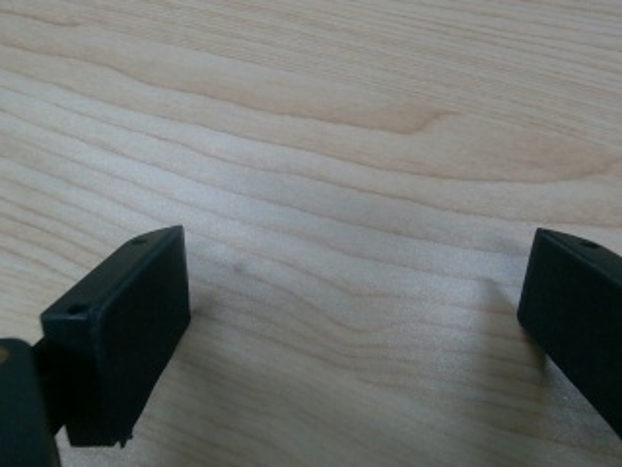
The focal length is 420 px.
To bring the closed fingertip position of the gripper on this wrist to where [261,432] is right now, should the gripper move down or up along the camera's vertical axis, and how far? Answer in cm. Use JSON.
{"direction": "down", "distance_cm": 3.7}

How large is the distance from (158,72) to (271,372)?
10.4 centimetres

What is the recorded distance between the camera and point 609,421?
6.7 centimetres

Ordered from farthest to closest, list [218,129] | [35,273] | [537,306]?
[218,129], [35,273], [537,306]

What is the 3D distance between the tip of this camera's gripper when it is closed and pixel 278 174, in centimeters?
3.1

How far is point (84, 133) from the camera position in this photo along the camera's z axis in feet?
0.422

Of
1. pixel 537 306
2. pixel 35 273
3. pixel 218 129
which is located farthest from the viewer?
pixel 218 129

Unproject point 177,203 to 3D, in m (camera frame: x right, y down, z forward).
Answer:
(-0.037, -0.008, 0.117)

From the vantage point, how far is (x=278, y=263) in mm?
109

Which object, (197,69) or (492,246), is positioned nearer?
(492,246)

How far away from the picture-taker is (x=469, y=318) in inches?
4.01

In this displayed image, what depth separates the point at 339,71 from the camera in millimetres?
140

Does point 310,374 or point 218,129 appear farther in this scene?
point 218,129

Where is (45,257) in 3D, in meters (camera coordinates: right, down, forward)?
(-0.069, 0.006, 0.110)

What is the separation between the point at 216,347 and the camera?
0.325 ft

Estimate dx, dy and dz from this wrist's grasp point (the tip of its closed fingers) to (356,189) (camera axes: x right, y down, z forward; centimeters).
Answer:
(0.4, -1.9, 0.6)

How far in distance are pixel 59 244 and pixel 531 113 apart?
14.3cm

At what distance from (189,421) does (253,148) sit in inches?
2.94

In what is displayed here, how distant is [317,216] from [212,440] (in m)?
0.059

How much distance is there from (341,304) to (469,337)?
3.1 centimetres

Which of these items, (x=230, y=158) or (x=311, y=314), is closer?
(x=311, y=314)

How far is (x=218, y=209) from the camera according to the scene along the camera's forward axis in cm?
11.6

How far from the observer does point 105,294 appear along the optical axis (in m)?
0.062

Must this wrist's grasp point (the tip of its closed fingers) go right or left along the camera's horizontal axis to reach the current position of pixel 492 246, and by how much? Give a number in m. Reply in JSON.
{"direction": "right", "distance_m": 0.038}

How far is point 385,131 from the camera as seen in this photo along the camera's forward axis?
128 millimetres

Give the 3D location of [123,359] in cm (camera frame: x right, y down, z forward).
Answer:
(-2.9, 1.9, 6.5)
